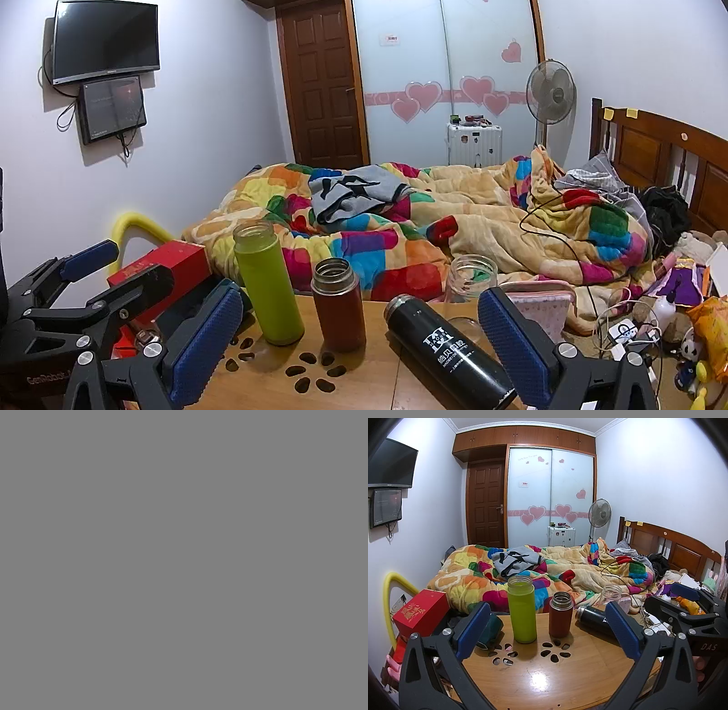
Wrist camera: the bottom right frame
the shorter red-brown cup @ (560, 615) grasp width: 2.3 inches
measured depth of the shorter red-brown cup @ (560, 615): 12.6 inches
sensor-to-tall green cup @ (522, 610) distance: 11.3 inches
